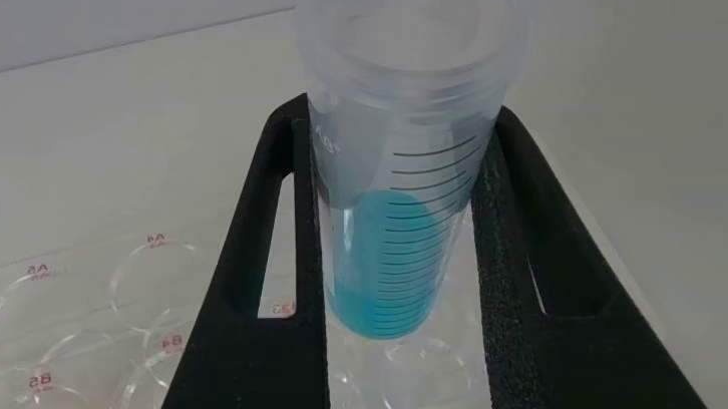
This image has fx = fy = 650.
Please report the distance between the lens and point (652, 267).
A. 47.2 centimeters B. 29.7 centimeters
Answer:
B
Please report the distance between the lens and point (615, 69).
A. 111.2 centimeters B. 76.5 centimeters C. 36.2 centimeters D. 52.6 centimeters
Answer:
C
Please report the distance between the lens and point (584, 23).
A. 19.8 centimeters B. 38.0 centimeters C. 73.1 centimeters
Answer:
B
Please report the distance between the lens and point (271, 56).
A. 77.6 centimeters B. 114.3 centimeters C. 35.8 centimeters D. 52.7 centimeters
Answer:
C
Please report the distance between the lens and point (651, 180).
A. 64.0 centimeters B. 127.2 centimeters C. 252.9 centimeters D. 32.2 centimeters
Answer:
D
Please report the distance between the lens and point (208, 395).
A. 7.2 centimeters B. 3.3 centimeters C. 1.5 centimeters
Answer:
A
